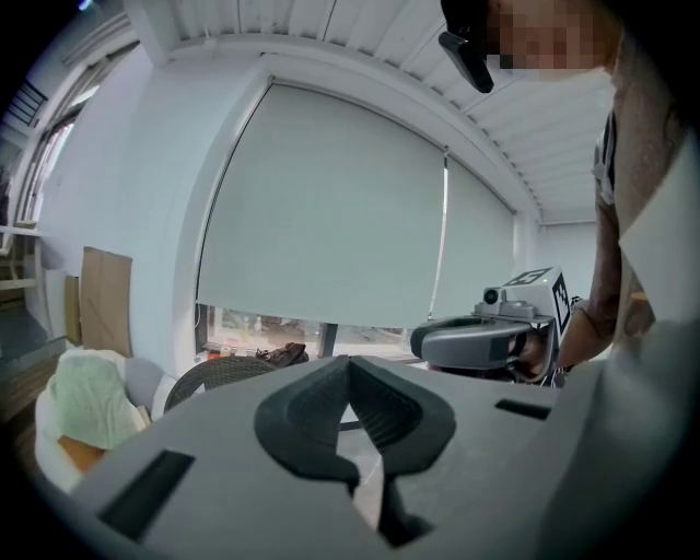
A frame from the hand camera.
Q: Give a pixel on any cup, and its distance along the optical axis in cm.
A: not in view
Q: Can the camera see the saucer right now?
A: nope
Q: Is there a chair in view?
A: yep
